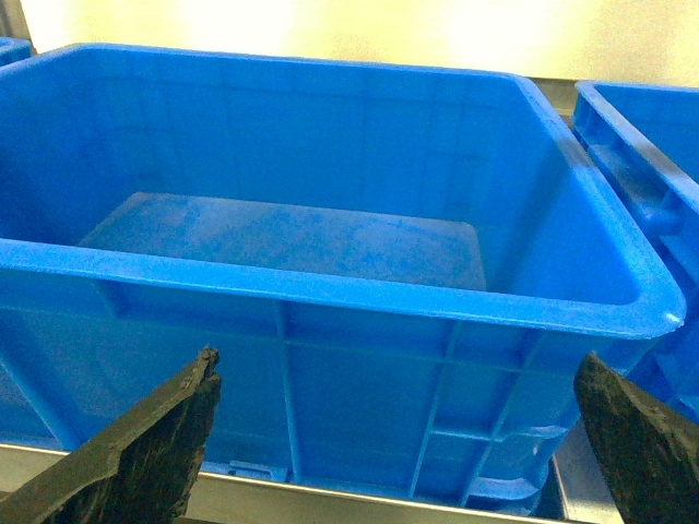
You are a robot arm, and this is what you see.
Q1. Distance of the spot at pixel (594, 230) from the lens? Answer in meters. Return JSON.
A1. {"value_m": 0.203}

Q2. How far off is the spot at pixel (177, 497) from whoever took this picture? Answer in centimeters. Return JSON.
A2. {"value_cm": 8.3}

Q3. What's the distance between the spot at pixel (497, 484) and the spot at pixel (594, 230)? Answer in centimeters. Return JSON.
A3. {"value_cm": 13.6}

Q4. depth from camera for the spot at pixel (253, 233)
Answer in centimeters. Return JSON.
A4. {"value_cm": 45.7}

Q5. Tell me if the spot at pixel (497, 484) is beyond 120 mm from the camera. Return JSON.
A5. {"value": true}

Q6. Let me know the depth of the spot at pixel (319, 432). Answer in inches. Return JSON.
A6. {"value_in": 8.2}

